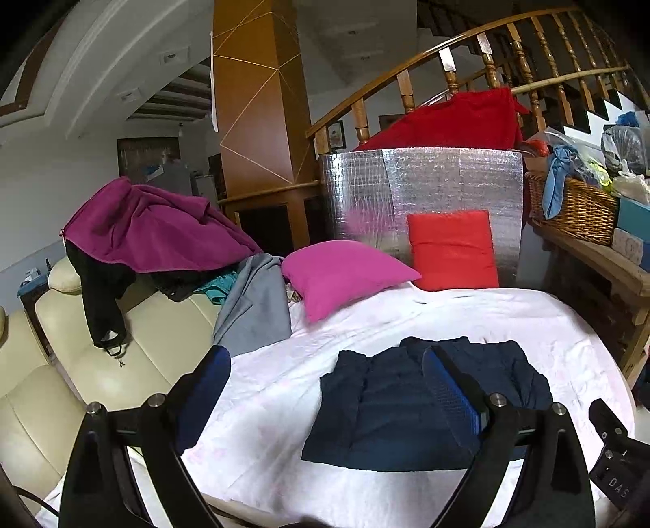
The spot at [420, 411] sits three hundred seventy-two millimetres from the camera.
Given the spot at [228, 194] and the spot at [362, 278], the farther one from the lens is the spot at [228, 194].
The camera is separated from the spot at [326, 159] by one thousand one hundred twenty-five millimetres.
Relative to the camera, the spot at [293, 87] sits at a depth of nine hundred seventy-one millimetres.
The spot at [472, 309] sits seven hundred forty-one millimetres from the camera.
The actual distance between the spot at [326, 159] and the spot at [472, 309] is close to nine hundred thirty-six millimetres.
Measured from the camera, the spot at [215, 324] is seven hundred sixty millimetres away.
